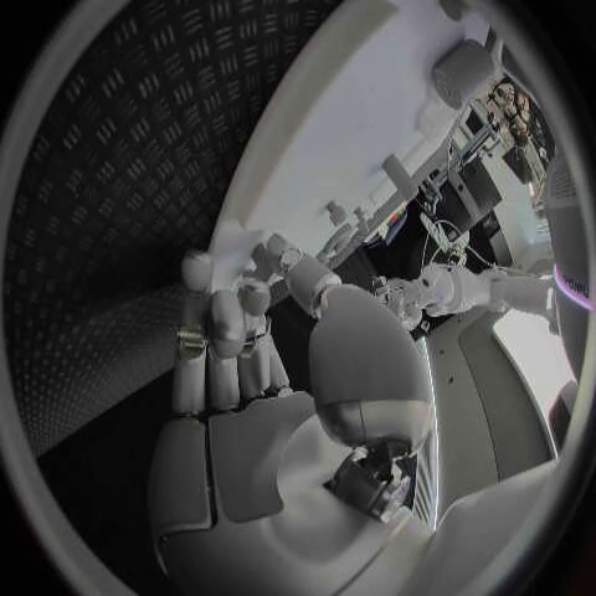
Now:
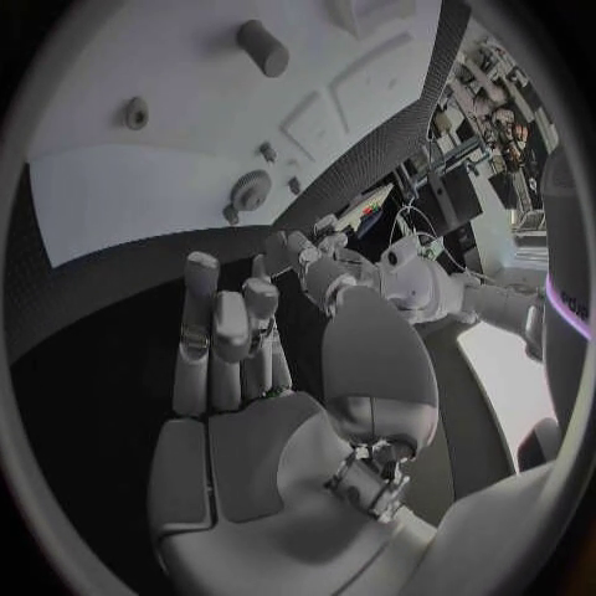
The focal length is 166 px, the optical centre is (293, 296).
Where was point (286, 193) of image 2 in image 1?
[352, 231]
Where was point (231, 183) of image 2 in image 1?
[330, 236]
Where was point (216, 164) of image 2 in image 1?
[330, 227]
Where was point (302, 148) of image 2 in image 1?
[374, 202]
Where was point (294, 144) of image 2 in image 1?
[370, 201]
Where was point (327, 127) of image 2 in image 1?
[391, 184]
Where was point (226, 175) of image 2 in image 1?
[330, 232]
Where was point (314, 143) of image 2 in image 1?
[382, 196]
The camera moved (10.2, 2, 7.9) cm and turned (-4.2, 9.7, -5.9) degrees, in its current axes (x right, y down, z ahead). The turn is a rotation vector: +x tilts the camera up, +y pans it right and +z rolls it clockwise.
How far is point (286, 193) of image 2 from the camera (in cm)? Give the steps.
Match in image 1: (352, 231)
Lens distortion: too large to triangulate
Depth: about 29.3 cm
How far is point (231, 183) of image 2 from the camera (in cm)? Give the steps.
Match in image 1: (330, 236)
Lens distortion: too large to triangulate
Depth: about 18.3 cm
